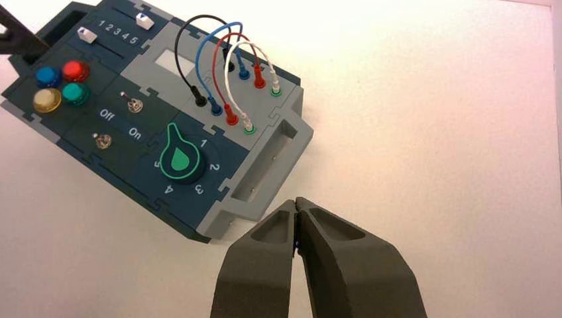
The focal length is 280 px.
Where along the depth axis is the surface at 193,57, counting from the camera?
35.5 cm
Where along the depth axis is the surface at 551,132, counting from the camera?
38.6 cm
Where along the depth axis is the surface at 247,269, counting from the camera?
7.2 cm
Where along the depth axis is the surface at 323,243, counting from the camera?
8.9 cm
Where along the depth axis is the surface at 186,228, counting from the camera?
28.4 cm
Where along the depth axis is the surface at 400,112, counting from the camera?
40.7 cm
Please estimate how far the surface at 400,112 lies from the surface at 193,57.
29.5 cm
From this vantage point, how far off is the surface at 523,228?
34.7 cm
